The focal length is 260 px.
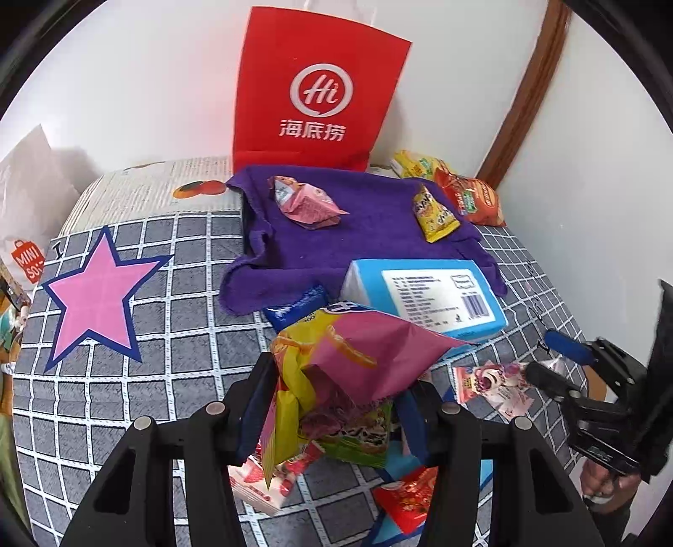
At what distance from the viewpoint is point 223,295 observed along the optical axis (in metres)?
0.211

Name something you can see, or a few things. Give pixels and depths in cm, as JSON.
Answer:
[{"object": "crumpled pink-and-yellow snack bag", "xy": [358, 358], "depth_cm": 8.9}, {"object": "yellow packet", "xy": [433, 215], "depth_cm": 34.9}, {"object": "pink packet", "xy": [307, 202], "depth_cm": 27.2}, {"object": "blue box", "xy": [425, 299], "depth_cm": 20.7}, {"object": "purple towel", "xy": [370, 240], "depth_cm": 32.5}]

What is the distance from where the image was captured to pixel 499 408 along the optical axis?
20.5cm

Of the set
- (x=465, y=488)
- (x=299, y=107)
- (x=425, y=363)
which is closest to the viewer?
(x=465, y=488)

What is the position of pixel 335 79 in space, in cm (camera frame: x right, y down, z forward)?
(0.5, -28.3, 25.9)

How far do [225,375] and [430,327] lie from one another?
0.167m

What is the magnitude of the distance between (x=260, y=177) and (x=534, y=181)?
70.7cm

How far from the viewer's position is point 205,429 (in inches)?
2.43

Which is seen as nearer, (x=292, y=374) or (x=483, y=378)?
(x=292, y=374)

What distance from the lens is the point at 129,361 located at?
0.535 feet

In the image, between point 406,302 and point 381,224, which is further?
point 381,224

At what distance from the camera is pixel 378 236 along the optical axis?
1.099 feet

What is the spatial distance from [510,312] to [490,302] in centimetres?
13.5

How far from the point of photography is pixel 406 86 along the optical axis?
1.272ft

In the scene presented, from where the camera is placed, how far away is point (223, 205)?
0.311 metres

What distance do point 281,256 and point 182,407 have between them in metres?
0.179

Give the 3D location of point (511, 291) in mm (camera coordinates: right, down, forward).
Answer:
(293, 0, 346)

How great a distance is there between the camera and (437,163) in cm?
47.0
